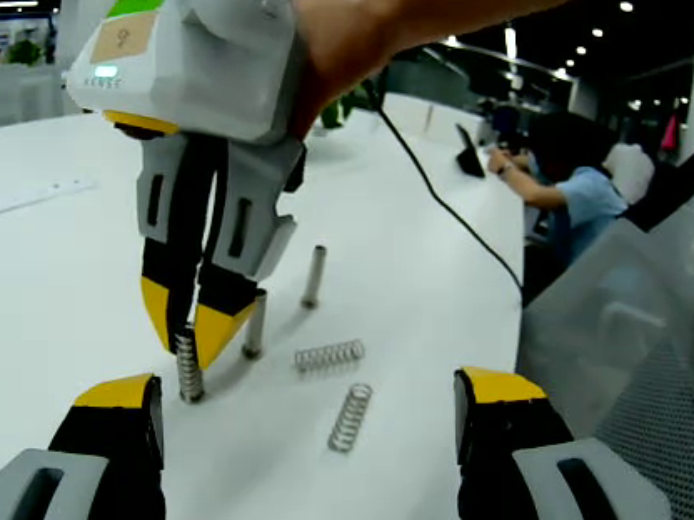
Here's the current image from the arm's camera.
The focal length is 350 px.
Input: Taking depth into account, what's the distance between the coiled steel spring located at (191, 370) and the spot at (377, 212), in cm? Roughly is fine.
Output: 42 cm.
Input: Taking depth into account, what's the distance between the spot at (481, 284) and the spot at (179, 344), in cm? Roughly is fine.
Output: 36 cm.
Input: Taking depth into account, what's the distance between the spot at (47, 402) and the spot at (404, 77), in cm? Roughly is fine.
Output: 626 cm.
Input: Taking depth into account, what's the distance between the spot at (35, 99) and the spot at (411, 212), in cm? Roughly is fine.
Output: 134 cm.
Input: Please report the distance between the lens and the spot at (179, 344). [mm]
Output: 174 mm.
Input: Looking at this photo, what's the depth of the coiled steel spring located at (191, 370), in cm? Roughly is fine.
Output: 18 cm.
